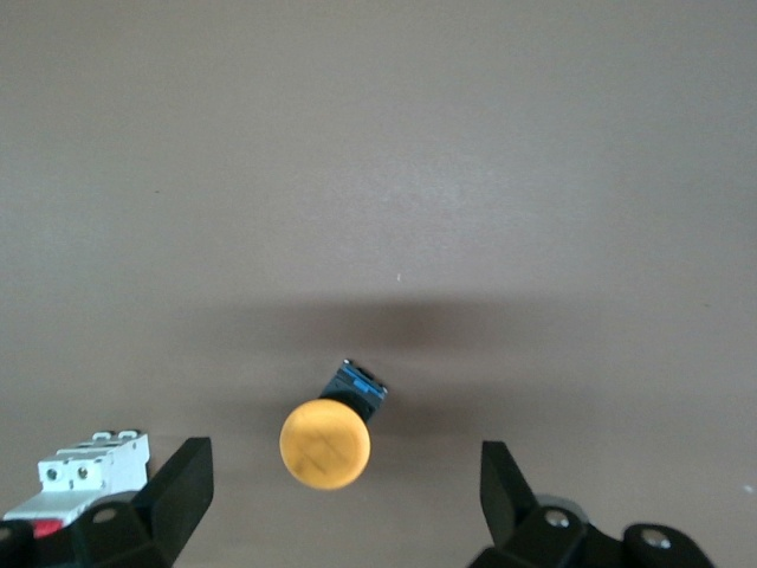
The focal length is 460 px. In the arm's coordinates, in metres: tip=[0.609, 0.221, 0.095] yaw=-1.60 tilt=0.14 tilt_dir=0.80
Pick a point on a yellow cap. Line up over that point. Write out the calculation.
Yellow cap: at (325, 443)
Going straight down, the gripper lands at: (363, 423)
Error right in the image ≈ -0.015 m
Error up in the image ≈ -0.007 m
Image right, in the arm's axes = (cos(yaw), sin(yaw)) = (cos(-1.60), sin(-1.60)) = (-0.029, -1.000)
Image up, in the arm's axes = (-sin(yaw), cos(yaw)) = (1.000, -0.029)
Move = error right · image right + error up · image up = -0.015 · (-0.029, -1.000) + (-0.007) · (1.000, -0.029) = (-0.007, 0.015) m
Target = tip + move = (0.609, 0.221) + (-0.007, 0.015) = (0.602, 0.236) m
Distance to move = √((-0.007)² + 0.015²) = 0.017 m
Lined up before moving (within 0.02 m)? 0.017 < 0.02, so yes
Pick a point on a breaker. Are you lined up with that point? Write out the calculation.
Breaker: at (84, 468)
Going straight down, the gripper lands at: (363, 423)
Error right in the image ≈ -0.153 m
Error up in the image ≈ -0.036 m
Image right, in the arm's axes = (cos(yaw), sin(yaw)) = (cos(-1.60), sin(-1.60)) = (-0.029, -1.000)
Image up, in the arm's axes = (-sin(yaw), cos(yaw)) = (1.000, -0.029)
Move = error right · image right + error up · image up = -0.153 · (-0.029, -1.000) + (-0.036) · (1.000, -0.029) = (-0.032, 0.154) m
Target = tip + move = (0.609, 0.221) + (-0.032, 0.154) = (0.577, 0.375) m
Distance to move = √((-0.032)² + 0.154²) = 0.157 m
Lined up (within 0.02 m)? 0.157 ≥ 0.02, so no
